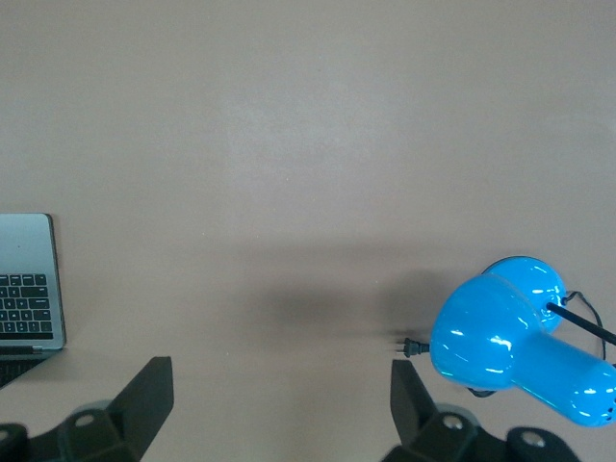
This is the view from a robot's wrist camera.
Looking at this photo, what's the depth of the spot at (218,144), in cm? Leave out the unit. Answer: 53.7
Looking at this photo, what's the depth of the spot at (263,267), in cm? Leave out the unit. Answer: 56.2
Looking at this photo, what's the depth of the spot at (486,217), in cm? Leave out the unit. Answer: 54.9
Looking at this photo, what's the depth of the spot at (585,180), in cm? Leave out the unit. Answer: 53.9
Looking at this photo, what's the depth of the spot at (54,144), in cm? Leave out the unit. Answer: 53.9
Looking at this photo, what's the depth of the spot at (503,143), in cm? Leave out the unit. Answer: 53.3
